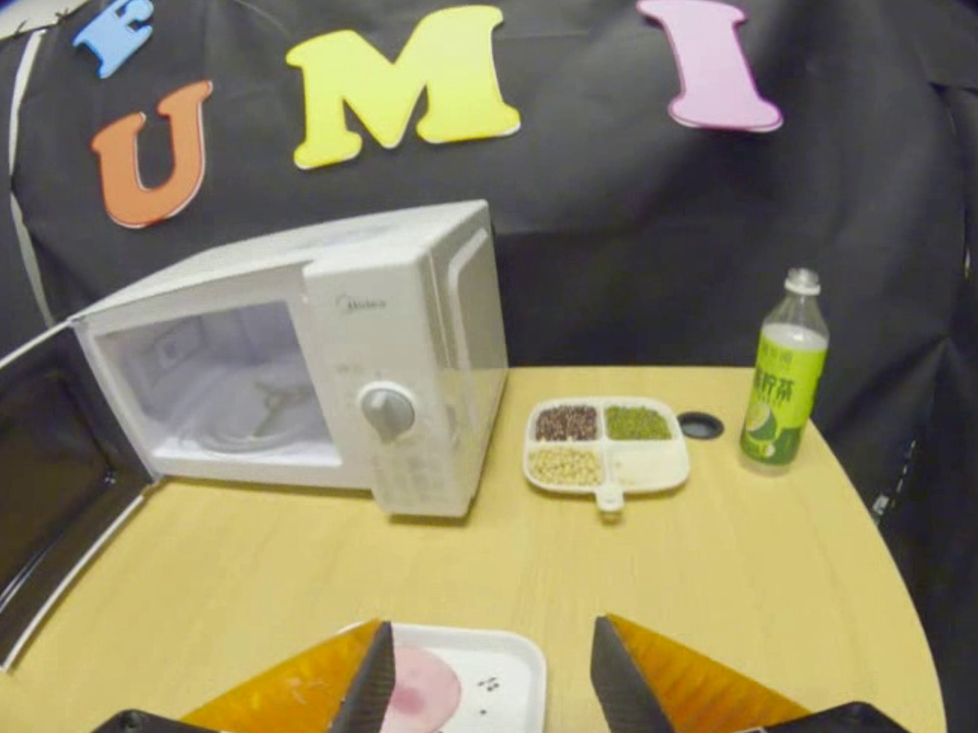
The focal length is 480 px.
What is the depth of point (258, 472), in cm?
46.8
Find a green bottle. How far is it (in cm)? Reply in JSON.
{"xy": [793, 347], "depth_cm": 33.3}
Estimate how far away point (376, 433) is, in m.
0.345
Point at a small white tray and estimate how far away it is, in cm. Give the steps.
Location: (645, 463)
Edges: (522, 454), (687, 454)
Span in pixels = 687 - 522 = 165 px
True span: about 16.2 cm
Depth = focal length * true span / span in pixels = 480 * 16.2 / 165 = 47.1 cm
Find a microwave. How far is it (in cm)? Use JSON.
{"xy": [337, 373], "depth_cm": 32.5}
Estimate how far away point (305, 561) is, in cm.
39.2
